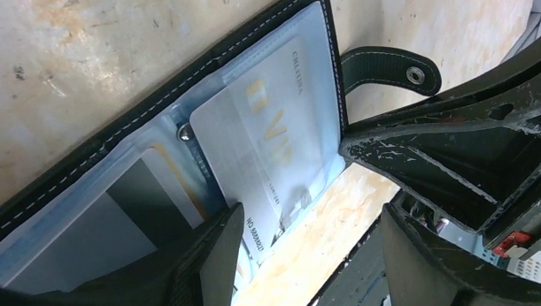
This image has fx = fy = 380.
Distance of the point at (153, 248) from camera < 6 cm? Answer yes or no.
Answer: no
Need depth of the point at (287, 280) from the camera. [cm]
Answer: ~21.5 cm
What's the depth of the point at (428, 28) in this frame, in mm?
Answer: ~243 mm
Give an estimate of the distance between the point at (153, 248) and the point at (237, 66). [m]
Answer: ~0.064 m
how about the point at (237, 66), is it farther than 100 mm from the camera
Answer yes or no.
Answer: yes
